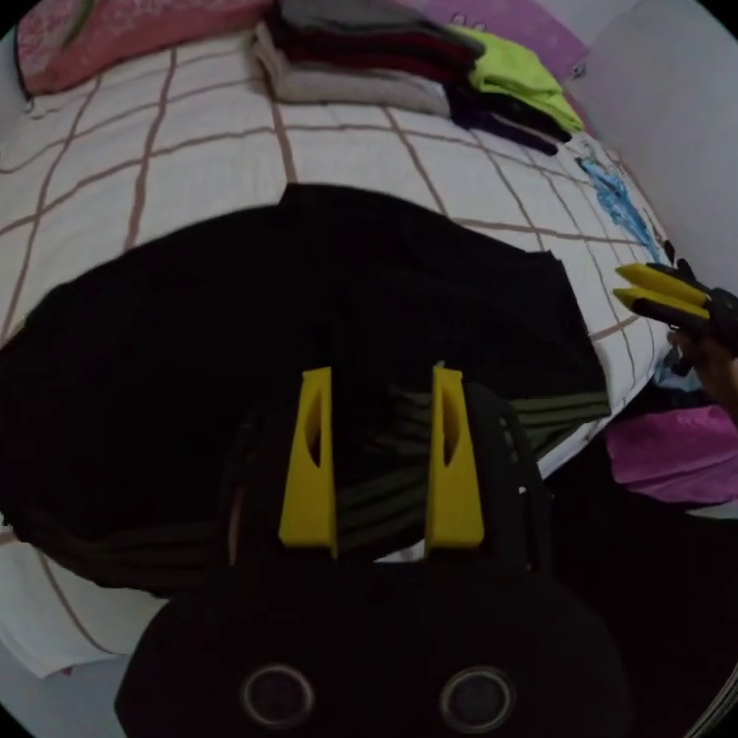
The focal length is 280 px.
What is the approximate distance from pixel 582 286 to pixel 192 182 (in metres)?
0.630

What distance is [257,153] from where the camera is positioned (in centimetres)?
28.5

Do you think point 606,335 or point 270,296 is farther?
point 606,335

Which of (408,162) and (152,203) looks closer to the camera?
(152,203)

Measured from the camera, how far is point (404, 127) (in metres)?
0.375

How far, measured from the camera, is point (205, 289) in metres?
0.225

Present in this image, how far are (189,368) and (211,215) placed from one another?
0.174 metres

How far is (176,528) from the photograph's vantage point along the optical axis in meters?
0.183

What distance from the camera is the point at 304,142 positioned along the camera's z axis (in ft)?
1.017

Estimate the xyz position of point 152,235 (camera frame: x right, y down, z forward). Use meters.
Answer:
(-0.230, -0.143, 0.227)

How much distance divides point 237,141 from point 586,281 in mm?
627

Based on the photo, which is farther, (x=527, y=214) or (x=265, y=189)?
(x=527, y=214)

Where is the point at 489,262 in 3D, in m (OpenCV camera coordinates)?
(0.152, -0.135, 0.322)

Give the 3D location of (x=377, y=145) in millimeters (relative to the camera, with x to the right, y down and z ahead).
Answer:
(12, -335, 344)

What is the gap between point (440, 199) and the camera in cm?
34.7

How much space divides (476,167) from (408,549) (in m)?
0.573

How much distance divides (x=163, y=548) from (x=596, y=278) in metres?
0.781

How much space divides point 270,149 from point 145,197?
0.170m

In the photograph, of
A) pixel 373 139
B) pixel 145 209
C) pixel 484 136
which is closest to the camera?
pixel 145 209

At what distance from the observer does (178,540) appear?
18.1 centimetres

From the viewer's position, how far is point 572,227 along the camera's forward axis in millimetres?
462

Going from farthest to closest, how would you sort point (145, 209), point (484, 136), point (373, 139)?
point (484, 136) → point (373, 139) → point (145, 209)

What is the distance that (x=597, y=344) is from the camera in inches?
15.64
